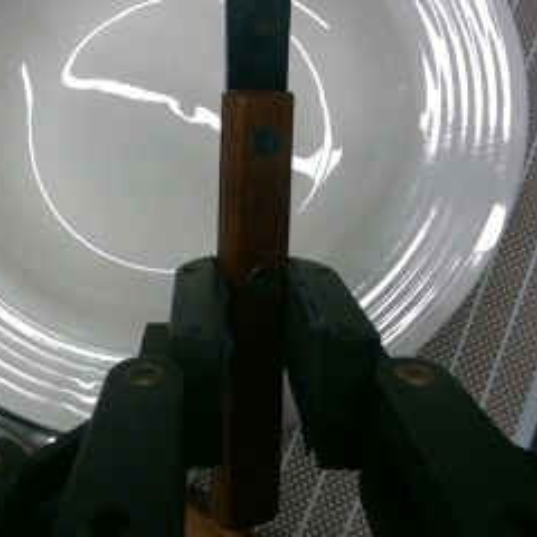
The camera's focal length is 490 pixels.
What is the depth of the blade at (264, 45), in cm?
8.2
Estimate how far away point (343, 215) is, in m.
0.154
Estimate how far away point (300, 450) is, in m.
0.159
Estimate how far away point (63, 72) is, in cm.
18.0
